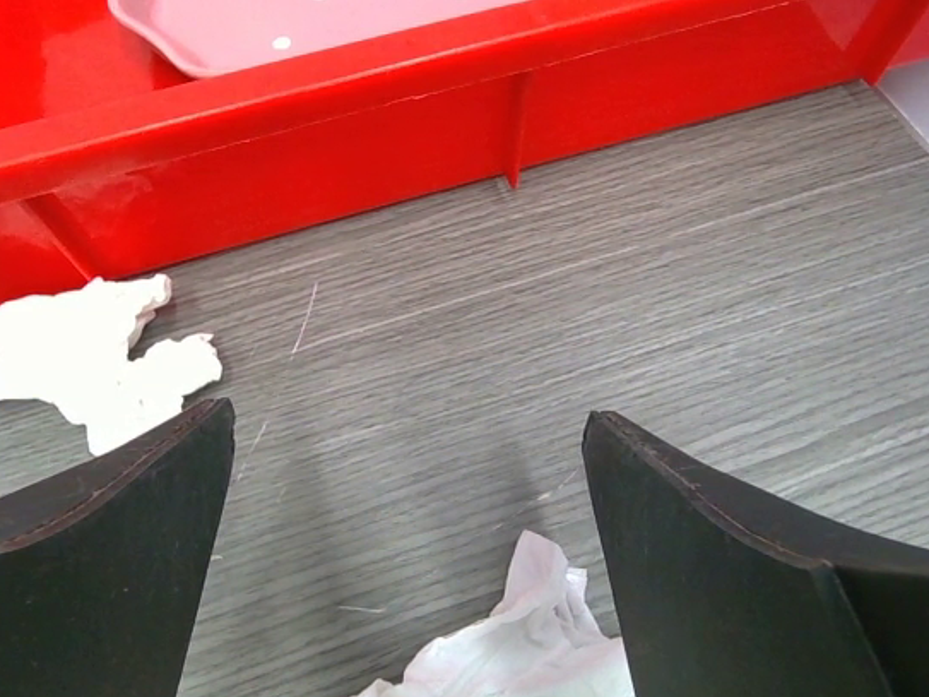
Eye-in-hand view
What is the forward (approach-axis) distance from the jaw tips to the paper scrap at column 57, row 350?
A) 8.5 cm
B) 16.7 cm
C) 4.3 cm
C
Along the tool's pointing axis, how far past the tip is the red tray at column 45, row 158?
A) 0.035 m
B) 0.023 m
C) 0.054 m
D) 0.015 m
C
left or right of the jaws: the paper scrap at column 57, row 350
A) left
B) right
A
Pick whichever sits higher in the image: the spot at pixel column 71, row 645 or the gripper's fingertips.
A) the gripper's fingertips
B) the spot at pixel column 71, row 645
A
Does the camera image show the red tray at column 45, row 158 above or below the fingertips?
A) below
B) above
B
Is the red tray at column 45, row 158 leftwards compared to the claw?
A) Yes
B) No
A
